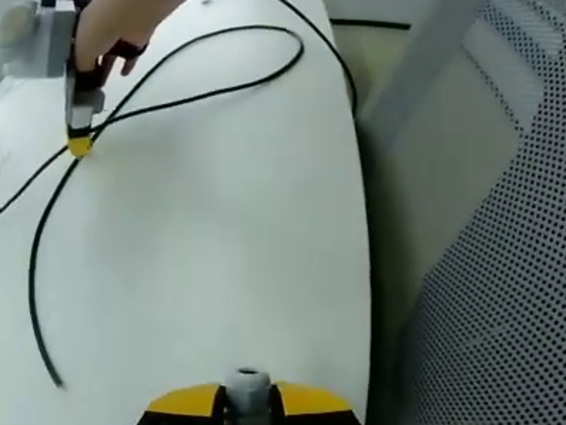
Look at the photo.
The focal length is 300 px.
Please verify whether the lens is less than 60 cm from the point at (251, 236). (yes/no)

Yes.

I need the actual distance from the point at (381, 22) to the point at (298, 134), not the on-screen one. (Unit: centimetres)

roughly 224.8 cm

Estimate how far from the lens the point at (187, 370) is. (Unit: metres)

The depth is 0.181 m.

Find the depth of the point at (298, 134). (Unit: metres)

0.290 m.

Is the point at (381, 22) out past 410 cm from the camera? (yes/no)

No.

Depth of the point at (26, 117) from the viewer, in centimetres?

Estimated at 42.6 cm.

